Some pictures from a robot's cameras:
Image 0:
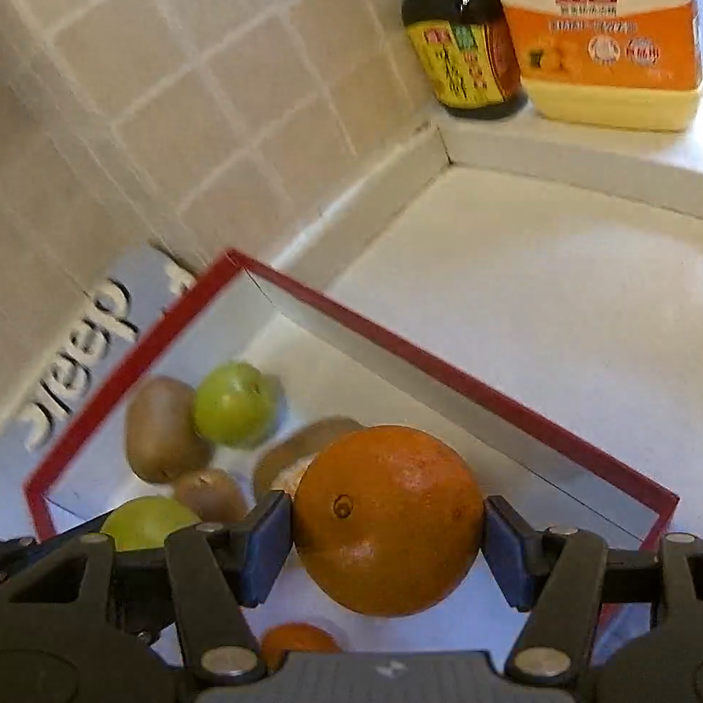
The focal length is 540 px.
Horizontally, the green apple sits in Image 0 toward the left.
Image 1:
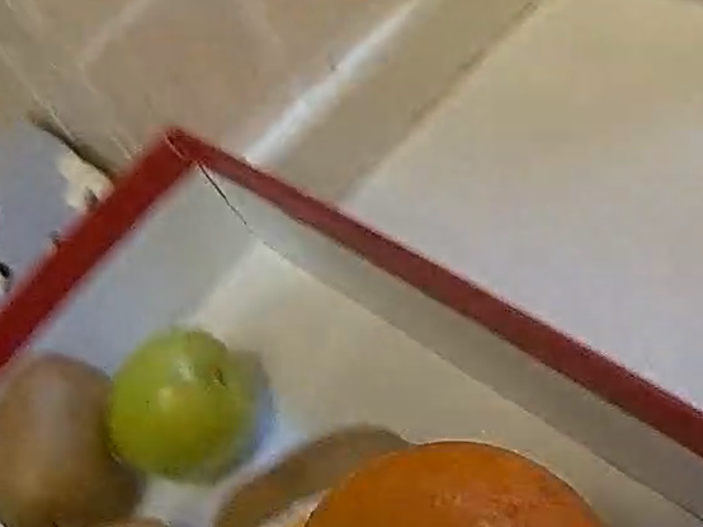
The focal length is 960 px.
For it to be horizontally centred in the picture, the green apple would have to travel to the right.
